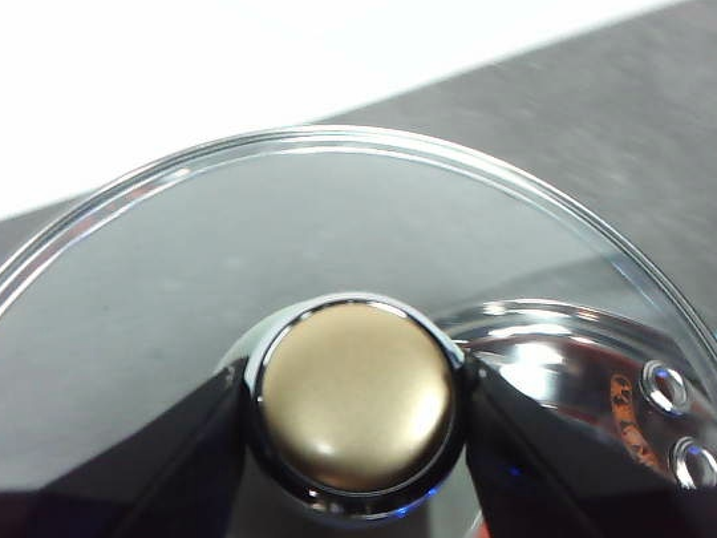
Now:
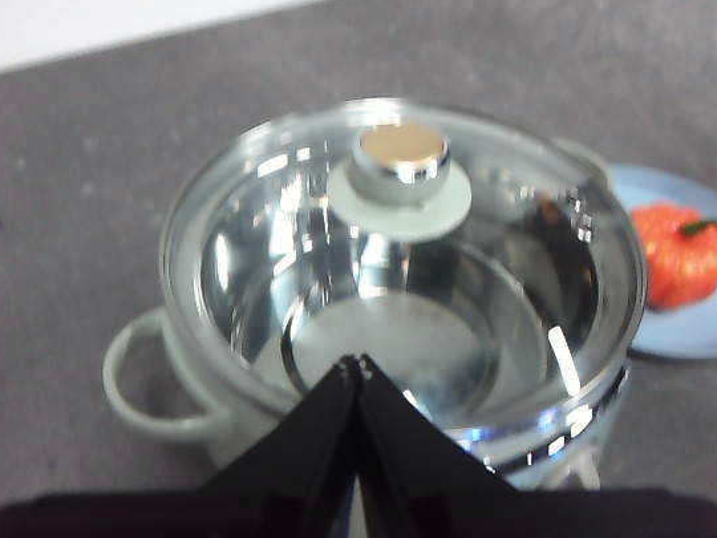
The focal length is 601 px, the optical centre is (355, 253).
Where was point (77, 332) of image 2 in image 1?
hidden
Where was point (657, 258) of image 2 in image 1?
out of view
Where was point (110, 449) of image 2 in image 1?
out of view
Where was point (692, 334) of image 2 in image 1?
out of view
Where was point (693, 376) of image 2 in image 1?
out of view
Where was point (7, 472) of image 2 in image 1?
out of view
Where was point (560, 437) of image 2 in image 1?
out of view
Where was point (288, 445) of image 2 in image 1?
on the gripper
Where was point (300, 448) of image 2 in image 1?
on the gripper
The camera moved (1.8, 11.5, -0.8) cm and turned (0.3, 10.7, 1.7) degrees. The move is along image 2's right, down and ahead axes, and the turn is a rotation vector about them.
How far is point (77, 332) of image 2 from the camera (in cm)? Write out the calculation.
Match in image 1: hidden, so can't triangulate
Depth ≈ 44.1 cm
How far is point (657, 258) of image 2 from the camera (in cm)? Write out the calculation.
Match in image 1: out of view, so can't triangulate
Depth ≈ 41.4 cm
